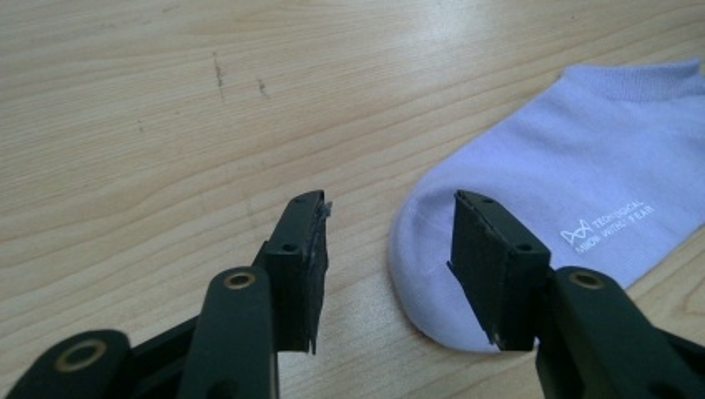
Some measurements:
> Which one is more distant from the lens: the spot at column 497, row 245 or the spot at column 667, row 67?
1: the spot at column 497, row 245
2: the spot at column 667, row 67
2: the spot at column 667, row 67
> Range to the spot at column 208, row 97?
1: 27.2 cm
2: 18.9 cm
2: 18.9 cm
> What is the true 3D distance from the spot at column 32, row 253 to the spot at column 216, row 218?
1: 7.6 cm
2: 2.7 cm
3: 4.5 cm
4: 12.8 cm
1: 7.6 cm
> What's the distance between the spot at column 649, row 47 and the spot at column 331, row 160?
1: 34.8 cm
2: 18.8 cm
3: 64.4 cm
2: 18.8 cm
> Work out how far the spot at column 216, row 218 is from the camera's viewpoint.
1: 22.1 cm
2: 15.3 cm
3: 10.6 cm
2: 15.3 cm
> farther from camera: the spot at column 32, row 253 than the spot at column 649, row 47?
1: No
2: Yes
1: No
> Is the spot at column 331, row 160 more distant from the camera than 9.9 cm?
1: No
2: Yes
2: Yes
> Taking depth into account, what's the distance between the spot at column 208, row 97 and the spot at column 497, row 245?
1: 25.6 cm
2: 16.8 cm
2: 16.8 cm
